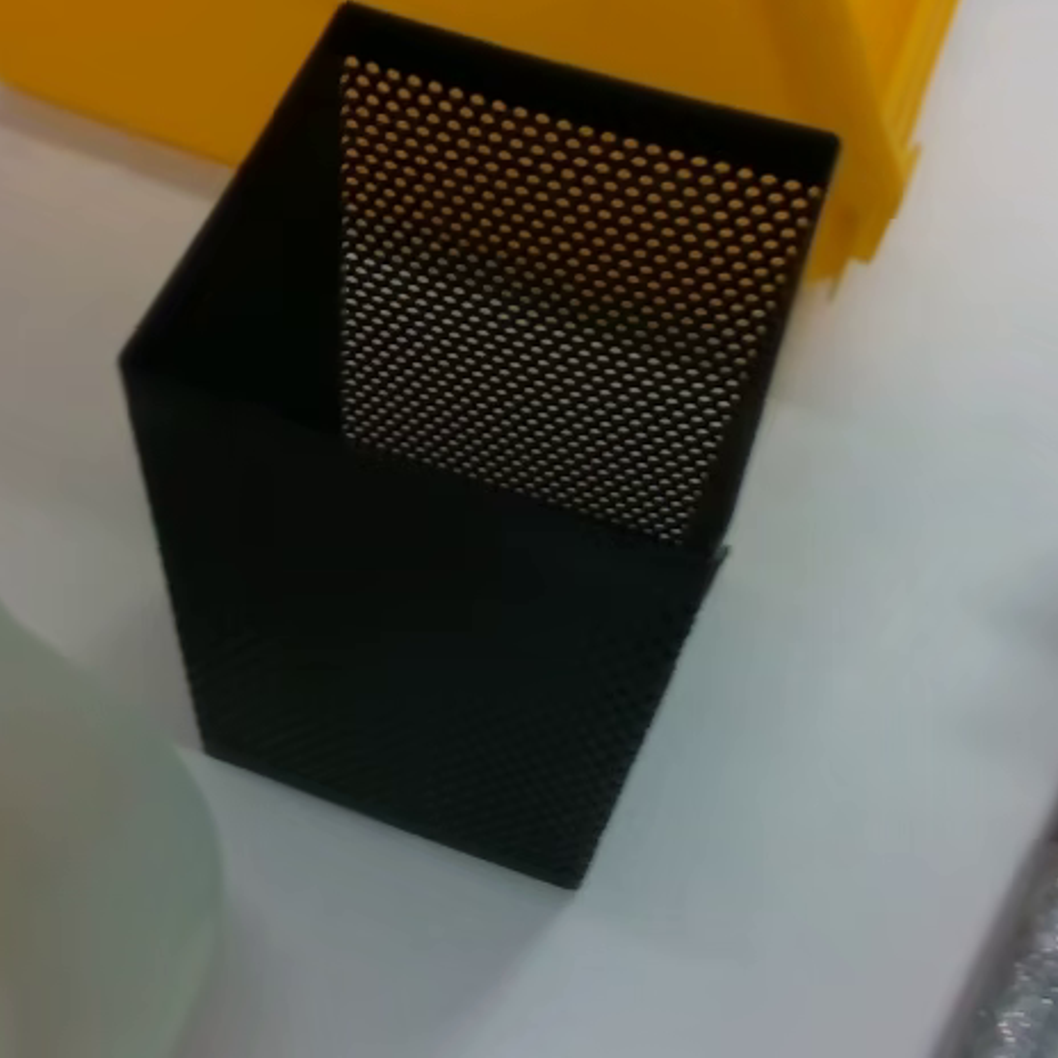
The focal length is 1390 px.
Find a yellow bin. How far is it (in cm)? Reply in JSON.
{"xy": [181, 44], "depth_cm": 29.8}
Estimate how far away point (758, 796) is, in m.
0.248
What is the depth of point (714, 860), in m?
0.241
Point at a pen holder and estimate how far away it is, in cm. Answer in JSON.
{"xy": [466, 555], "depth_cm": 16.3}
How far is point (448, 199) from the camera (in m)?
0.212
